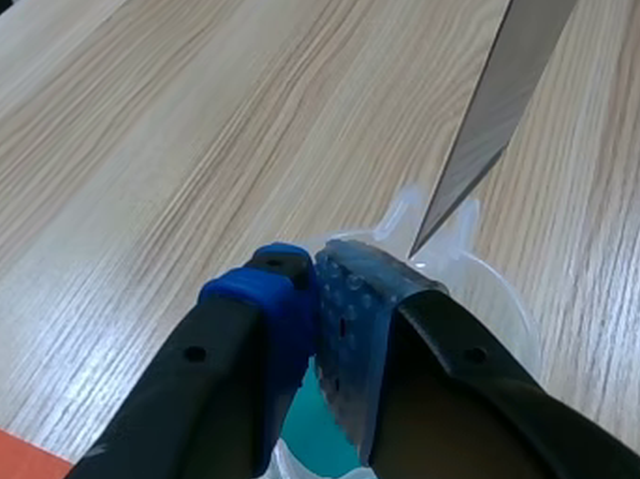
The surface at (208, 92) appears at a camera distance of 17.6 in.
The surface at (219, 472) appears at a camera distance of 3.4 in.
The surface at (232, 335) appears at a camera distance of 3.7 in.
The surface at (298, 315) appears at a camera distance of 4.6 in.
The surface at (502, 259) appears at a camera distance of 14.3 in.
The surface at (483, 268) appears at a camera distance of 9.5 in.
